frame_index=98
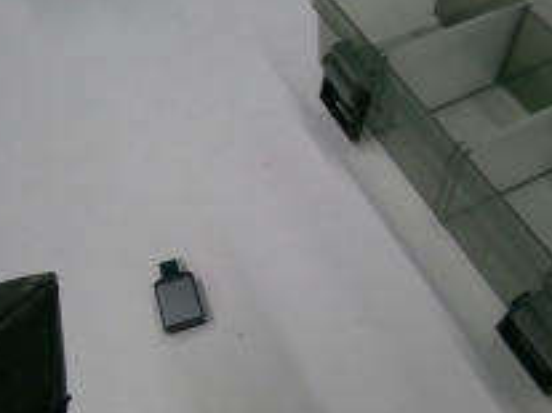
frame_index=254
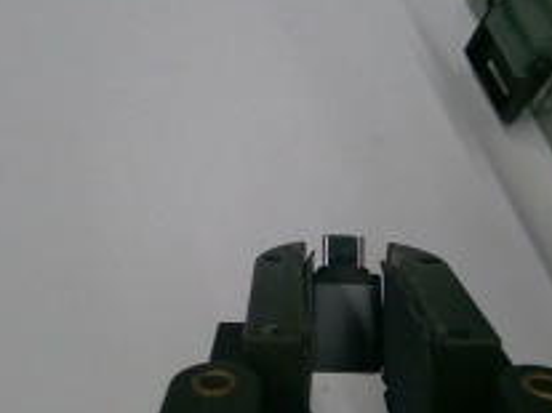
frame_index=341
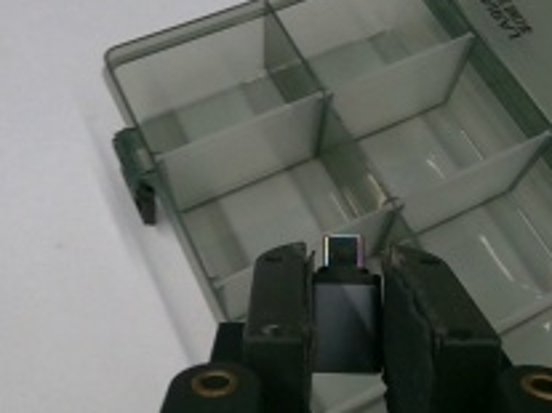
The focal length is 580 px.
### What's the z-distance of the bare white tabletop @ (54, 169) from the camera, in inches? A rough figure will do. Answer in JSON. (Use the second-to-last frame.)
{"answer_in": 7}

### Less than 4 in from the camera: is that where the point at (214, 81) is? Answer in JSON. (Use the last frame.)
{"answer": false}

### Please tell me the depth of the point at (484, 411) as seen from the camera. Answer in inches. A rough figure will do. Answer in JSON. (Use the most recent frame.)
{"answer_in": 3}

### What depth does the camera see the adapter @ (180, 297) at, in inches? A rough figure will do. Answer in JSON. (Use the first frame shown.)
{"answer_in": 8}

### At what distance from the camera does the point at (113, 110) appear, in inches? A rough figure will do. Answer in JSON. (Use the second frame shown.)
{"answer_in": 7}

